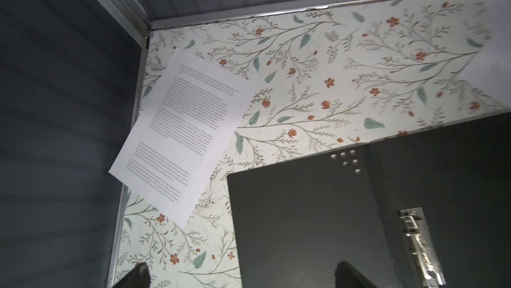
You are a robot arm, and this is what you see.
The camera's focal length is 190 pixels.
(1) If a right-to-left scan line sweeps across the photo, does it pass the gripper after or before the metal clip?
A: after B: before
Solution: A
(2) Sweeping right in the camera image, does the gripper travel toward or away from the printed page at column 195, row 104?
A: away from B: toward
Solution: A
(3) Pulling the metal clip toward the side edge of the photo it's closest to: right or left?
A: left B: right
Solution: B
